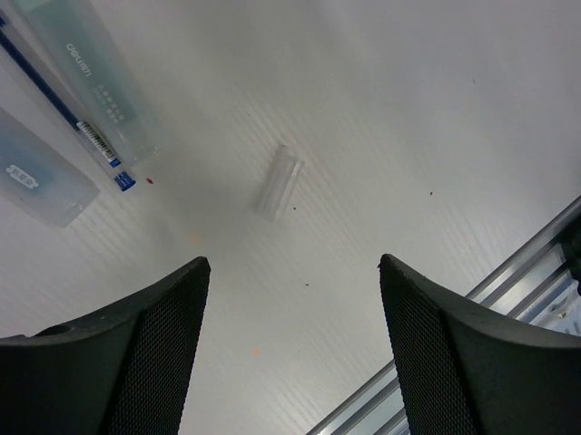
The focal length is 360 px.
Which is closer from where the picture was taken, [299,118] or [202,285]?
[202,285]

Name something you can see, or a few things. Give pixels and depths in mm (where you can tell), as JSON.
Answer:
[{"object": "clear pen cap", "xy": [279, 181]}, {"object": "bench", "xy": [436, 109], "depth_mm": 229}]

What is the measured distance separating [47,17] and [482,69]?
24.5 centimetres

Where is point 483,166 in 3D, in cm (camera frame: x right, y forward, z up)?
(13.4, 25.2, 3.8)

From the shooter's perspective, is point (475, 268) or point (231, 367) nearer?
point (231, 367)

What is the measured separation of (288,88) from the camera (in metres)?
0.20

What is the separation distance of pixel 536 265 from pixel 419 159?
0.15m

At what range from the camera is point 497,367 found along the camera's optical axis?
0.06 m

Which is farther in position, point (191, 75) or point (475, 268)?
point (475, 268)

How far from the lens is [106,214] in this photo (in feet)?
0.60

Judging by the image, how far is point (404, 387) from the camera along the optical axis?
0.384 feet

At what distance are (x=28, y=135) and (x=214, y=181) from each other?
88 mm

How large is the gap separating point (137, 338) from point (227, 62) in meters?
0.15

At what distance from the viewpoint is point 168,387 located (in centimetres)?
10.2

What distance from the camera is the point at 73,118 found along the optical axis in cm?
16.5

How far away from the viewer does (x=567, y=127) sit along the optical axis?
0.882 feet

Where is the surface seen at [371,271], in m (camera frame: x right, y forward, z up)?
(0.052, 0.242, -0.036)

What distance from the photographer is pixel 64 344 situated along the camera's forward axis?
0.198 ft
